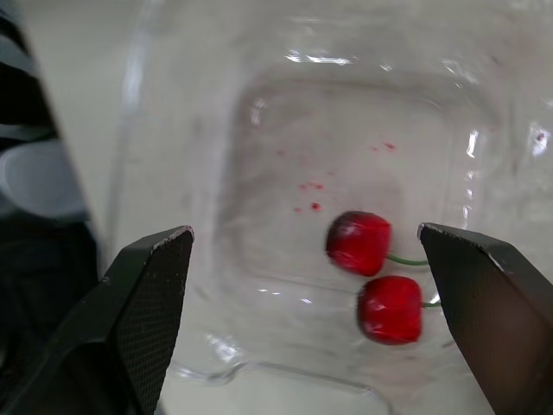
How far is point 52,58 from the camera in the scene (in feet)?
0.717

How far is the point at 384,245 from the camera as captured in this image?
16.2cm

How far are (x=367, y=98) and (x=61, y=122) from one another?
19.2cm

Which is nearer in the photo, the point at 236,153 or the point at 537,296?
the point at 537,296

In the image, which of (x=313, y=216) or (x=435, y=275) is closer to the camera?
(x=435, y=275)

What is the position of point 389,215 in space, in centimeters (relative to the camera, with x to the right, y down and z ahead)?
(6.0, 0.4, 17.7)

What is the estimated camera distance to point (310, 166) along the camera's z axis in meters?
0.185

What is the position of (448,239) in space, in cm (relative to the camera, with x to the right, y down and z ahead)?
(4.5, 0.8, 8.7)

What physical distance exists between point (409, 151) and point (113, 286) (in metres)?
0.157

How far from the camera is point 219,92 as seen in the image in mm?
195

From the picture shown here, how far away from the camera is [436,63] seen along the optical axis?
0.168m

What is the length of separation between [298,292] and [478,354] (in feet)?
0.393

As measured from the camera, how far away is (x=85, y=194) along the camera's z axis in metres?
0.216

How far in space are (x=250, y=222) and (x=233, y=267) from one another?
2.8cm

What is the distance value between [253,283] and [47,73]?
191 mm

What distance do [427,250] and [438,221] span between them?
83mm

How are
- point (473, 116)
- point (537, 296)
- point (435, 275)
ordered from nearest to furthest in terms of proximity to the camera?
1. point (537, 296)
2. point (435, 275)
3. point (473, 116)

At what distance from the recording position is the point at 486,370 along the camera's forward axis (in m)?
0.069

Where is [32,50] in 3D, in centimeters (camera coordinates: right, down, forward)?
(-16.1, -10.5, 22.3)

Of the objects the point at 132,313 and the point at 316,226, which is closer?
the point at 132,313

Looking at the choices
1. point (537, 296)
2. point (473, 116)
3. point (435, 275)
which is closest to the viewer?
point (537, 296)

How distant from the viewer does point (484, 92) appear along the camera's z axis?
16.4cm

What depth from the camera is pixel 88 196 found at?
21.5 centimetres
